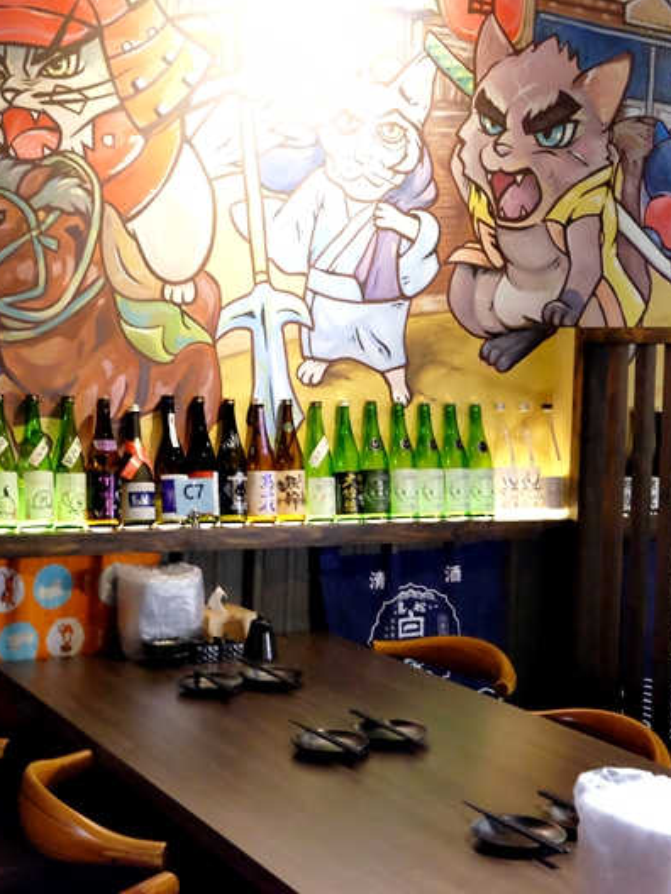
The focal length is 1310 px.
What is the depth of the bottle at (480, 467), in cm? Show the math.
Edges: (478, 403), (483, 517)
Physical size ≈ 31.0 cm
Size in pixels = √((483 − 478)² + (517 − 403)²) = 114 px
Depth = focal length × physical size ÷ size in pixels = 1310 × 31.0 ÷ 114 = 356.2 cm
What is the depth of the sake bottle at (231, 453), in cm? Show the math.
Edges: (229, 399), (235, 523)
Physical size ≈ 30.6 cm
Size in pixels = √((235 − 229)² + (523 − 399)²) = 124 px
Depth = focal length × physical size ÷ size in pixels = 1310 × 30.6 ÷ 124 = 323.3 cm
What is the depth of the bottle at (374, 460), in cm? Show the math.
Edges: (371, 400), (375, 519)
Physical size ≈ 30.5 cm
Size in pixels = √((375 − 371)² + (519 − 400)²) = 119 px
Depth = focal length × physical size ÷ size in pixels = 1310 × 30.5 ÷ 119 = 335.8 cm
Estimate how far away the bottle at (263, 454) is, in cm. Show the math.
Edges: (259, 401), (261, 522)
Physical size ≈ 29.5 cm
Size in pixels = √((261 − 259)² + (522 − 401)²) = 121 px
Depth = focal length × physical size ÷ size in pixels = 1310 × 29.5 ÷ 121 = 319.4 cm
